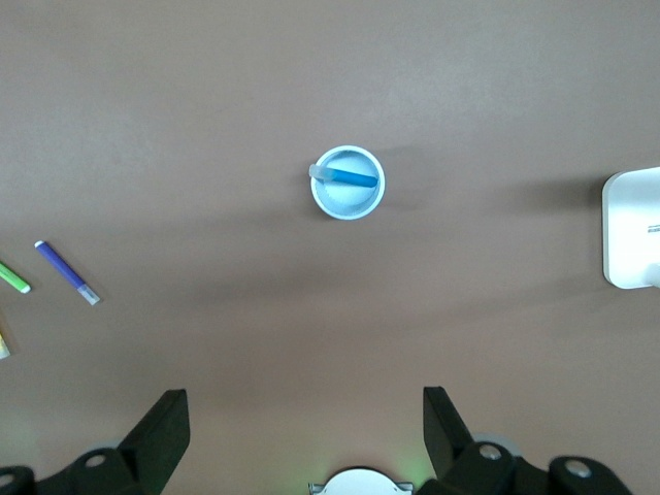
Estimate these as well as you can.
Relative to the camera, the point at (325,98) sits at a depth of 55.5 cm.
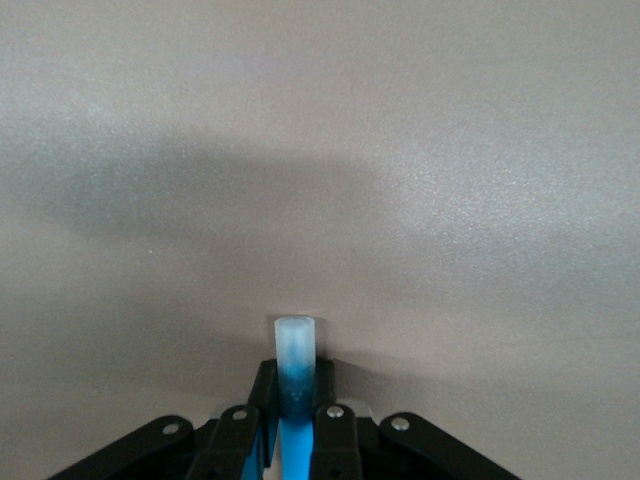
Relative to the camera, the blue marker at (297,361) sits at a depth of 14.3 cm.
